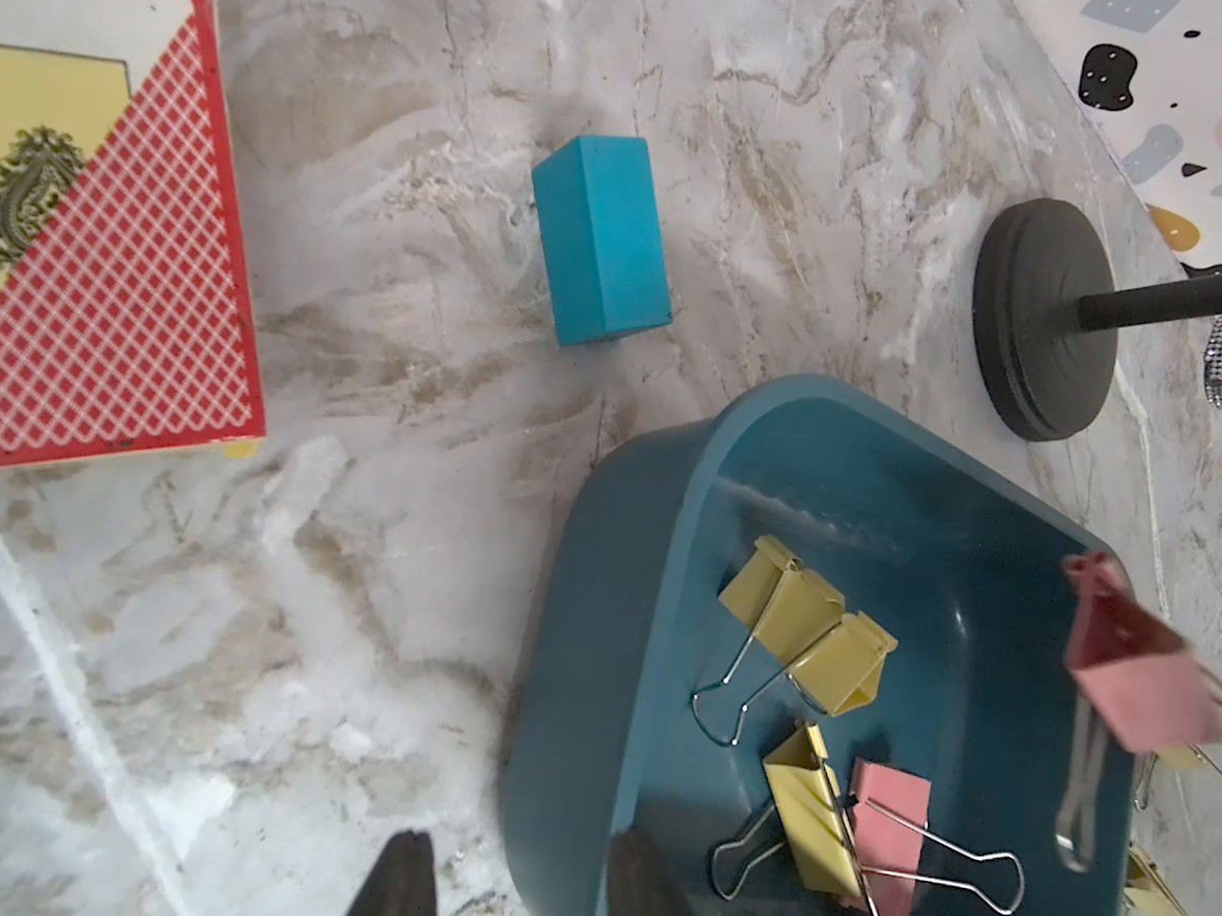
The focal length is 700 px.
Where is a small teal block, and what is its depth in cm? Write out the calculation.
Position in the image: (594, 182)
Edges: (543, 245), (659, 228)
Size in the image = √((659 - 543)² + (245 - 228)²) = 117 px
Real size ≈ 3.4 cm
Depth = focal length · real size / size in the image = 700 · 3.4 / 117 = 20.3 cm
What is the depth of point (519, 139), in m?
0.208
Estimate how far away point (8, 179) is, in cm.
12.9
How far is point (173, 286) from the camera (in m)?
0.143
